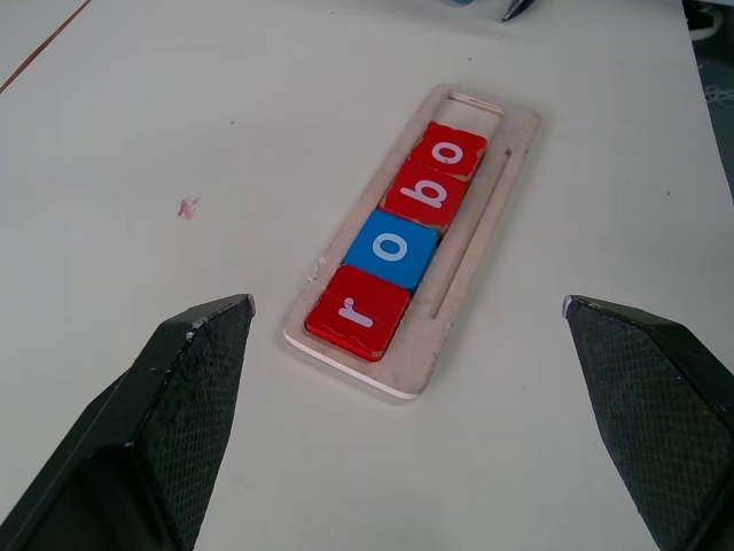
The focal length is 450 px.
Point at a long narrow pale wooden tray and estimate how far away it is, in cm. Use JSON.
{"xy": [508, 125], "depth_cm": 24.0}
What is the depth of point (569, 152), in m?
0.238
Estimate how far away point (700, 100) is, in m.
0.263
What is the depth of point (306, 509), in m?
0.146
